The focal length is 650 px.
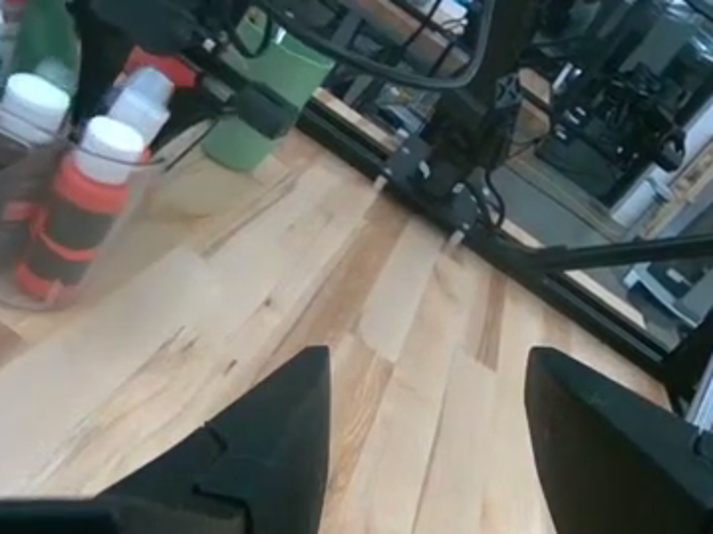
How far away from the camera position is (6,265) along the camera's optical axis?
13.22 inches

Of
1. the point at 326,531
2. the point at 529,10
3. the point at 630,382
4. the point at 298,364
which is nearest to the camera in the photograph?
the point at 298,364

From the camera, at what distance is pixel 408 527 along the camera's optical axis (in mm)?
363

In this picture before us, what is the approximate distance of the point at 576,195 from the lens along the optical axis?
12.375ft

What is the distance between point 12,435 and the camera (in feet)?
0.928

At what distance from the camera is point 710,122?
3778mm

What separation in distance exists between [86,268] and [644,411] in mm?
322

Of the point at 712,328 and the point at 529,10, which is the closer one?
the point at 529,10

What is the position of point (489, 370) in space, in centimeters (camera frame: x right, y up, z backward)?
(11.6, -8.9, -55.4)

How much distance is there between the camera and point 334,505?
348 millimetres

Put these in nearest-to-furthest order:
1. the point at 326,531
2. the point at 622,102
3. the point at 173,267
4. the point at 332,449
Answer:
the point at 326,531, the point at 332,449, the point at 173,267, the point at 622,102

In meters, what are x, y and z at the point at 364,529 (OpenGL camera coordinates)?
(0.005, -0.140, -0.345)

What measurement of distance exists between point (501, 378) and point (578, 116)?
221.0 cm

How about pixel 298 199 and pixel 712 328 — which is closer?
pixel 298 199

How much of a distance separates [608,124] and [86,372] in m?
2.190

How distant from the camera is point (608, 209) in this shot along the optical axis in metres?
3.760

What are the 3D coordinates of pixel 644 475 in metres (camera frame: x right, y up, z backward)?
(0.032, -0.023, -0.070)

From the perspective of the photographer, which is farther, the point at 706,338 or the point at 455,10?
the point at 455,10

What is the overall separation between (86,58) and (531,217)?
10.202ft

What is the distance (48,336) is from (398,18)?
186.4 cm

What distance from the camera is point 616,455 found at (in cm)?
7.5

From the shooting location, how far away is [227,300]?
433 millimetres

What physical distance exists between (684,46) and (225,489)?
14.354 feet
